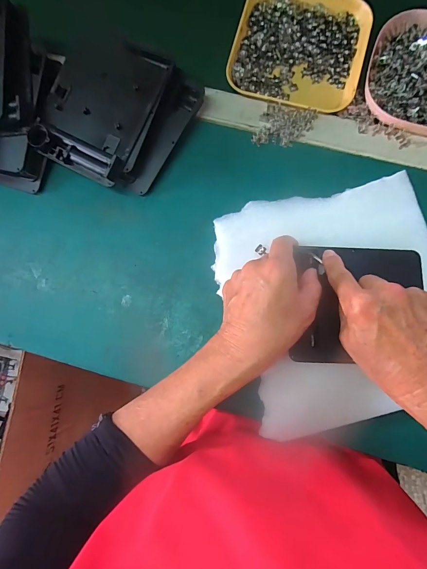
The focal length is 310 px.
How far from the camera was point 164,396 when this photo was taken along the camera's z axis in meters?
0.256

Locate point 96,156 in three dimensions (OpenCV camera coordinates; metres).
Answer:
(-0.121, -0.131, 0.316)

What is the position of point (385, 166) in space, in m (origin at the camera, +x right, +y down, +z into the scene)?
(0.186, -0.128, 0.333)

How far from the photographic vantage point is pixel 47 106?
329 millimetres

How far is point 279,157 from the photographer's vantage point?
0.339m

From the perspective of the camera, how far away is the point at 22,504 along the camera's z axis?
23.8 centimetres

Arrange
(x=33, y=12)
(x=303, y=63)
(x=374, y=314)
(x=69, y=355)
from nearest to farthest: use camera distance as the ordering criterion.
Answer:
(x=374, y=314)
(x=69, y=355)
(x=303, y=63)
(x=33, y=12)

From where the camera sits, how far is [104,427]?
25.6 centimetres

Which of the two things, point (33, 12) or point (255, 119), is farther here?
point (33, 12)

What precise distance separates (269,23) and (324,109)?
0.124m

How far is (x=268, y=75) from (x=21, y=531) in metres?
0.487

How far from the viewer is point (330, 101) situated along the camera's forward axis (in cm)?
35.1

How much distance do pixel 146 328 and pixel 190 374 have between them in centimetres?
8.9

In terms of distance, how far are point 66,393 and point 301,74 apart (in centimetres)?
58.5

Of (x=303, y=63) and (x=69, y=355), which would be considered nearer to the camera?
(x=69, y=355)

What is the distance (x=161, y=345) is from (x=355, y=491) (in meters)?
0.209

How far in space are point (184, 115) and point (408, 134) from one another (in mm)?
244

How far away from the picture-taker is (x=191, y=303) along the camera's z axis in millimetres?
329

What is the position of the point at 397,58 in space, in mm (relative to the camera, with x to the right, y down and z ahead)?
(195, -241, 327)

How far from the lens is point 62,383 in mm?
518

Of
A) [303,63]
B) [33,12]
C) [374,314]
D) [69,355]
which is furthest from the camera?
[33,12]

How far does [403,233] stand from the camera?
0.314 m

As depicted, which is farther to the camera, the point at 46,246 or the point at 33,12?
the point at 33,12
